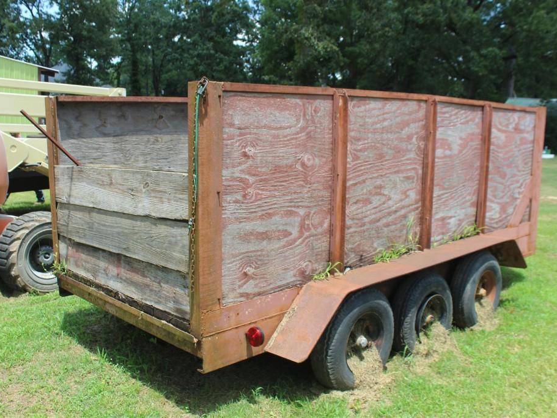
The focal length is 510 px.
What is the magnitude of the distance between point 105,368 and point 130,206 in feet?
4.33

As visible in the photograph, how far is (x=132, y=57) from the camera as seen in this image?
4190 cm

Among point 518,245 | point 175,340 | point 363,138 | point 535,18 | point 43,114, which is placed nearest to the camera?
point 175,340

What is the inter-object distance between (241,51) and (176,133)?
3820 cm

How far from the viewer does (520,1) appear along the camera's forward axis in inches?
1114

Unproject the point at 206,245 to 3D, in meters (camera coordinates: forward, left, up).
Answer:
(2.84, 0.40, -0.20)

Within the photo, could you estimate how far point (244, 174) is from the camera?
9.81ft

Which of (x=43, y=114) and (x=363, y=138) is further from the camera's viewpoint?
(x=43, y=114)

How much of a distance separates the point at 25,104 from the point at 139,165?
3.62 m

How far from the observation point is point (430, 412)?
3.43 m

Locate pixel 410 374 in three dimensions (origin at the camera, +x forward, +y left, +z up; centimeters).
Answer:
(392, -100, -126)

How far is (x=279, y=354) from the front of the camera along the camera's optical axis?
10.1 ft

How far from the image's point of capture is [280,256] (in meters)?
3.29

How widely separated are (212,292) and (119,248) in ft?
3.22

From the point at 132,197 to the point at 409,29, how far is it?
30494 mm

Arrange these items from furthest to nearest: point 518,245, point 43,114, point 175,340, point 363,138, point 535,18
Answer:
point 535,18, point 43,114, point 518,245, point 363,138, point 175,340

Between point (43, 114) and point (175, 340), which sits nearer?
point (175, 340)

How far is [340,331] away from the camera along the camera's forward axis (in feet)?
11.2

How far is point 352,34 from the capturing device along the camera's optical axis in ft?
107

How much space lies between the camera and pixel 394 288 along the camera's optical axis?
419 centimetres

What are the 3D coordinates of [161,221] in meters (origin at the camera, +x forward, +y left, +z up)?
(3.14, 0.72, -0.08)

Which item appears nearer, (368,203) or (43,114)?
(368,203)

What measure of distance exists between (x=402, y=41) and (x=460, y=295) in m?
28.9
